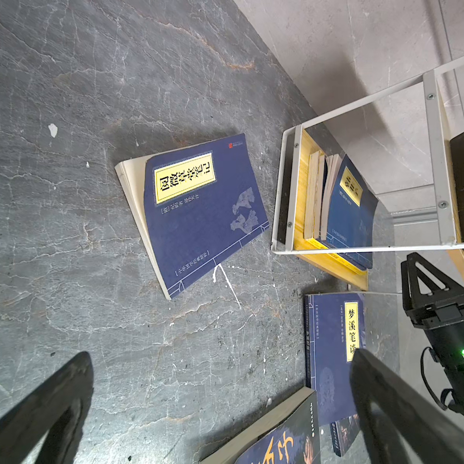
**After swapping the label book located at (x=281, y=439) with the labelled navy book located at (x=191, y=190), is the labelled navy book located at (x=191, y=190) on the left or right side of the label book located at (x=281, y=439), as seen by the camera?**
right

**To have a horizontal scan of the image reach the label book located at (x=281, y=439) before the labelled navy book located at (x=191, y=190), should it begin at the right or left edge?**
right

